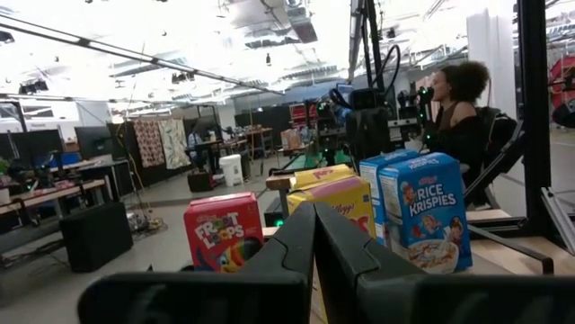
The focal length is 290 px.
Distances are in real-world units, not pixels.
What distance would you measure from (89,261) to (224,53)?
4052 millimetres

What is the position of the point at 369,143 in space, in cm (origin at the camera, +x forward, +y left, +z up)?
(51.7, -14.2, 3.7)

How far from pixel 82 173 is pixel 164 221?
1282 millimetres

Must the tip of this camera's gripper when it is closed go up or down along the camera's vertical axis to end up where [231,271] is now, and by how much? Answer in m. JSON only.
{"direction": "down", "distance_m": 0.094}

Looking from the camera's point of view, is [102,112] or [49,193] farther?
[102,112]

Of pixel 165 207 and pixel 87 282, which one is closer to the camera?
pixel 87 282

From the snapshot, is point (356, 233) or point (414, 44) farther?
point (414, 44)

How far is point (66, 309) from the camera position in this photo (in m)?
2.34

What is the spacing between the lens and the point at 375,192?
1.262 ft

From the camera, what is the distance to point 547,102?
1.940 feet

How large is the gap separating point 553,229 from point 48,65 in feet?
20.30

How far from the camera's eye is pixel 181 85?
555.7 cm

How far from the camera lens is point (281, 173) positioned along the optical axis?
2022mm

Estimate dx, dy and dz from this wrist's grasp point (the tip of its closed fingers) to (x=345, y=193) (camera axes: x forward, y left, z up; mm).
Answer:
(171, -44, -8)

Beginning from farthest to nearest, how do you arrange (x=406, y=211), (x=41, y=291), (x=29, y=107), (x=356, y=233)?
1. (x=29, y=107)
2. (x=41, y=291)
3. (x=406, y=211)
4. (x=356, y=233)

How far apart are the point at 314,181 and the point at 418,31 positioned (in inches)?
220.34

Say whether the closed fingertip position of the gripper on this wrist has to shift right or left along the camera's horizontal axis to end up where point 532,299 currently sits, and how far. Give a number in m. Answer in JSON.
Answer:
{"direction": "right", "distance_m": 0.020}

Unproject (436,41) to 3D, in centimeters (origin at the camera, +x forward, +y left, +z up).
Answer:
(489.9, -249.1, 207.9)

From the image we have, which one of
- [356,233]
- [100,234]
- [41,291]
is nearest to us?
[356,233]

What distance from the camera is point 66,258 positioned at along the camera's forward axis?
3320mm

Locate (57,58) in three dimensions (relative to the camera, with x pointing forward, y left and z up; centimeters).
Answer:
(455.0, 367.6, 166.6)

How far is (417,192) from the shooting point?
0.996ft

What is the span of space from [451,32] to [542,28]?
507.9 cm

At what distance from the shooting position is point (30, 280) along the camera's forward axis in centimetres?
299.4

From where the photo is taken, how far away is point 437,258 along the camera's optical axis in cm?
31.1

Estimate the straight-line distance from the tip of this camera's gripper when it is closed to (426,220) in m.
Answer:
0.24

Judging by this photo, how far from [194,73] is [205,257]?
18.789 feet
